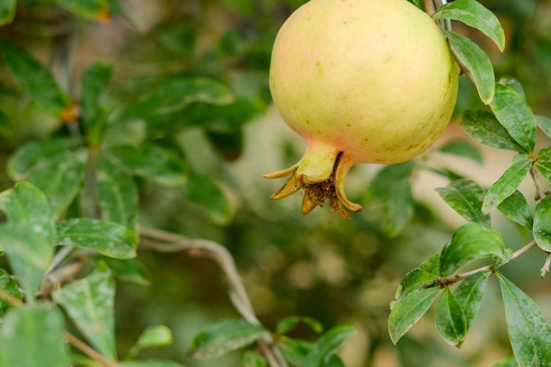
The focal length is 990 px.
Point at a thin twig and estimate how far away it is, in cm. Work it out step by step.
Pixel: (481, 269)
Opposite edges: (425, 287), (535, 244)
Apparent span = sqrt((535 - 425)**2 + (287 - 244)**2) = 118 px
Physical span ~ 4.3 cm
Depth = focal length * physical span / apparent span = 990 * 4.3 / 118 = 36.1 cm
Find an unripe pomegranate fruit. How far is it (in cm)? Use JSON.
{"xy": [358, 87], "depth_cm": 34.8}
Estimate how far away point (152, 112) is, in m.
0.52
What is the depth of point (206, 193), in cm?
53.9
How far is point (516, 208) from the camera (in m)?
0.38
